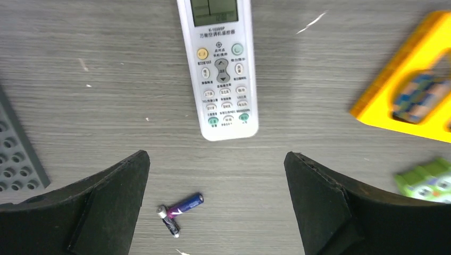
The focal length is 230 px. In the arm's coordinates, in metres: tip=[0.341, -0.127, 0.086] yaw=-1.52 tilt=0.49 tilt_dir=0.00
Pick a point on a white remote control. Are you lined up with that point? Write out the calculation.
White remote control: pixel (215, 19)
Where the gripper would land: (219, 129)
Error right in the image: about -0.003 m
Error up in the image: about 0.083 m
Image right, in the arm's axes = (cos(yaw), sin(yaw)) = (cos(-1.52), sin(-1.52)) = (0.051, -0.999)
Image up, in the arm's axes = (-sin(yaw), cos(yaw)) = (0.999, 0.051)
Move = error right * image right + error up * image up = -0.003 * (0.051, -0.999) + 0.083 * (0.999, 0.051) = (0.083, 0.007) m
Goal = tip + move = (0.341, -0.127) + (0.083, 0.007) = (0.424, -0.120) m
Length of the move = sqrt(0.083^2 + 0.007^2) = 0.083 m
Lined up (within 0.02 m)? 0.083 >= 0.02, so no
